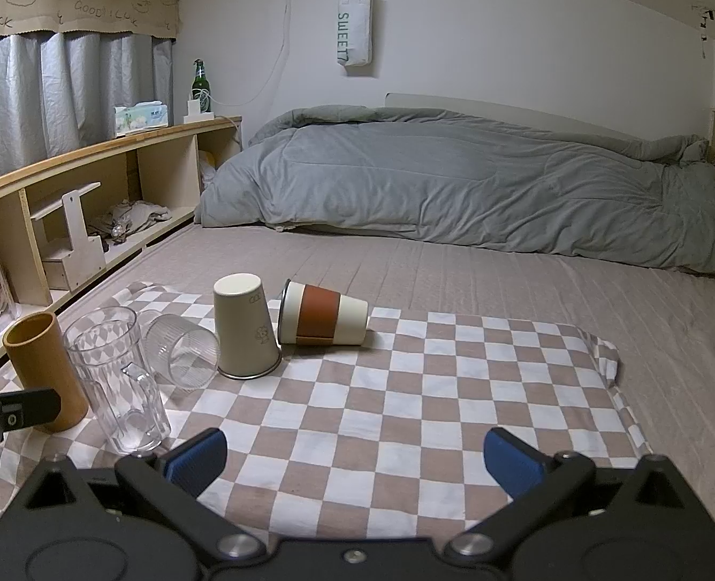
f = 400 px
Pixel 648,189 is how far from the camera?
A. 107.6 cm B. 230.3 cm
A
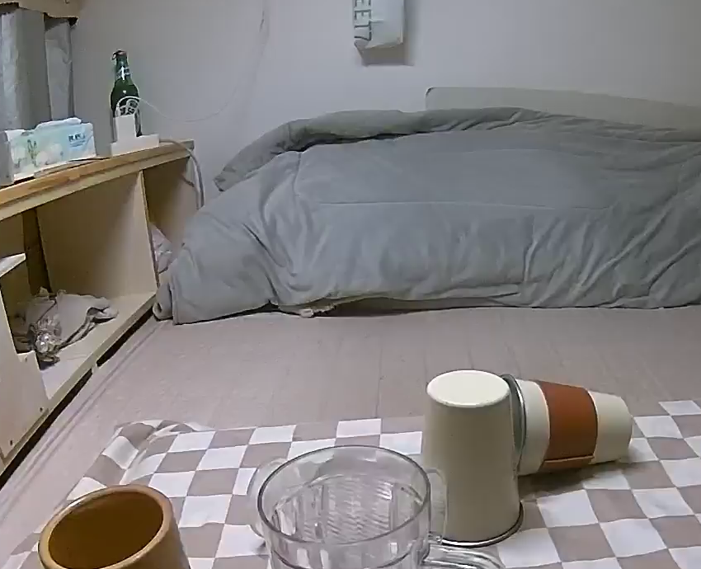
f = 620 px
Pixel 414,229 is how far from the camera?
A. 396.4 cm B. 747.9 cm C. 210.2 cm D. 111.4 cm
D
